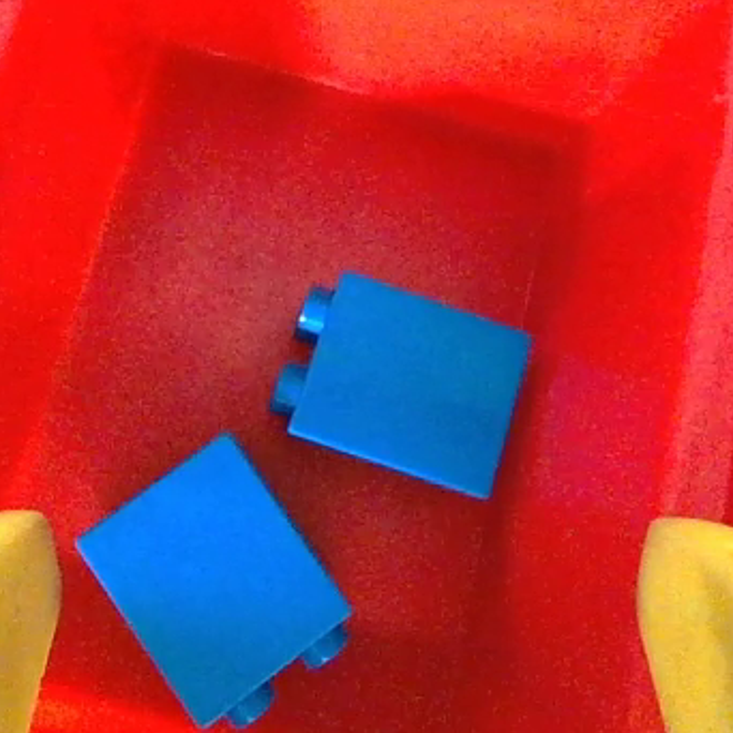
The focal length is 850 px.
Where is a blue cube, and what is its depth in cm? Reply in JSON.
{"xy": [206, 566], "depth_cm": 14.5}
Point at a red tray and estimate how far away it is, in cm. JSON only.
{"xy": [273, 41], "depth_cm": 18.5}
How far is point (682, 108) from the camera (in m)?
0.139
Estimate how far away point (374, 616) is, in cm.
17.5
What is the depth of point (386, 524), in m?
0.179
